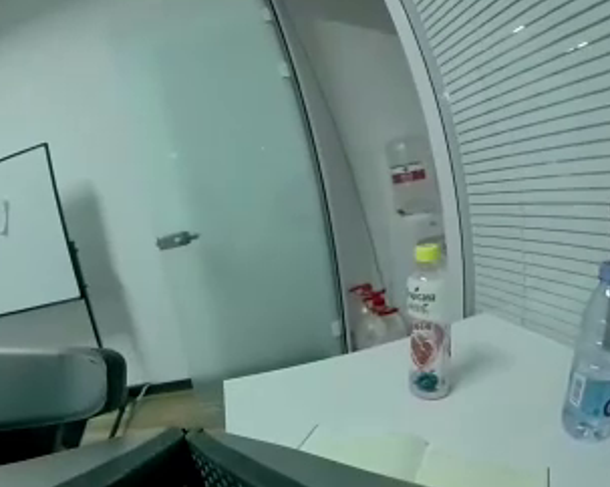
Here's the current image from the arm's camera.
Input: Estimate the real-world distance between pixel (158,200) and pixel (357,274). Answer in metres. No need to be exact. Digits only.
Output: 1.29
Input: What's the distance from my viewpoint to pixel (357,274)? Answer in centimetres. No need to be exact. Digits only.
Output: 201
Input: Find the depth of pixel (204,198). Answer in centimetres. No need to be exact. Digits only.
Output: 148
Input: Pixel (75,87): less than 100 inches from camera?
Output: Yes.
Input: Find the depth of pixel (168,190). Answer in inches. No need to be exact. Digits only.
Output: 56
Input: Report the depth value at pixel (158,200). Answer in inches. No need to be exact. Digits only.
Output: 56
